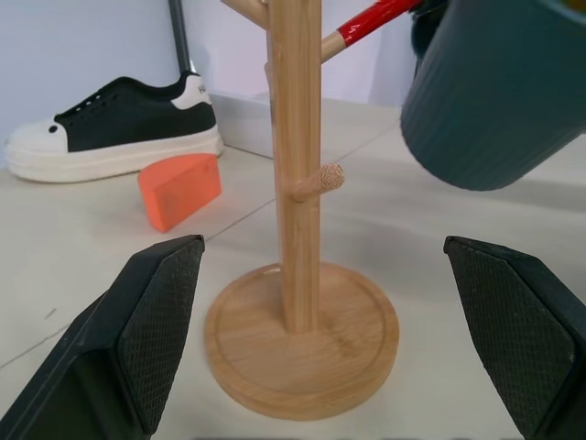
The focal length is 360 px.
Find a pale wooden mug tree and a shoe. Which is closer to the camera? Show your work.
Pale wooden mug tree: pixel (302, 332), depth ≈ 22.7 cm
Shoe: pixel (96, 146), depth ≈ 44.6 cm
Compare the depths: 22.7 < 44.6
Answer: pale wooden mug tree
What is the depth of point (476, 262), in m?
0.085
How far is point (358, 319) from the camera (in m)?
0.237
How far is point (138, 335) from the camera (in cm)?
6.3
